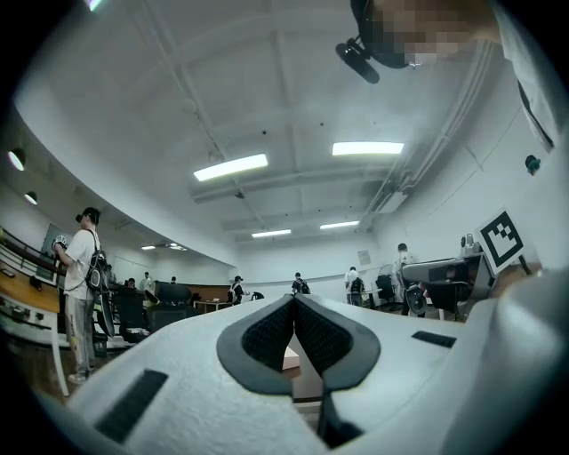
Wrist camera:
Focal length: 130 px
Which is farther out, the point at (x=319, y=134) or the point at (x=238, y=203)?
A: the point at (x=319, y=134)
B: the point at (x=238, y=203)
B

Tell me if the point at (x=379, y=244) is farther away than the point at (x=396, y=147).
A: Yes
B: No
A

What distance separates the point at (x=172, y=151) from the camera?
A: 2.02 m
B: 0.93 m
A

